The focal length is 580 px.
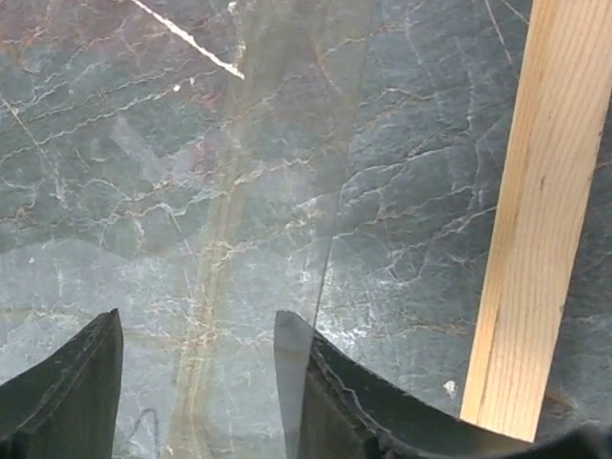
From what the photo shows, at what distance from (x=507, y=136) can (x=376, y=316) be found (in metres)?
0.07

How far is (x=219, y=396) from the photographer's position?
22.4cm

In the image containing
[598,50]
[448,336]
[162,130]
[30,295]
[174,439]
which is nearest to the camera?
[598,50]

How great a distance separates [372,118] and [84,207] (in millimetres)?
127

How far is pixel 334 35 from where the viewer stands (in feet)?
0.60

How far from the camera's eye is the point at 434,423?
8.1cm

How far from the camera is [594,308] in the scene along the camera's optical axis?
0.560 feet

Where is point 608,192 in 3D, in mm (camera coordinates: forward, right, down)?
(165, 77, -9)

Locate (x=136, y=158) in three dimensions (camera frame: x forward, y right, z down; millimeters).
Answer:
(221, -66, -28)

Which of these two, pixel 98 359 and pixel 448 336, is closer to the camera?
pixel 98 359

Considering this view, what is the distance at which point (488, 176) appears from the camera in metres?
0.17

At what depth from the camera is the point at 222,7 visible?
197 mm

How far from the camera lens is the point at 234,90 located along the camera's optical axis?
0.657 feet

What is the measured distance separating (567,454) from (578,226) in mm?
125

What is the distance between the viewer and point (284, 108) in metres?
0.20

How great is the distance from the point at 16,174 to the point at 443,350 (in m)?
0.20

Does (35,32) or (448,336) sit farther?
(35,32)
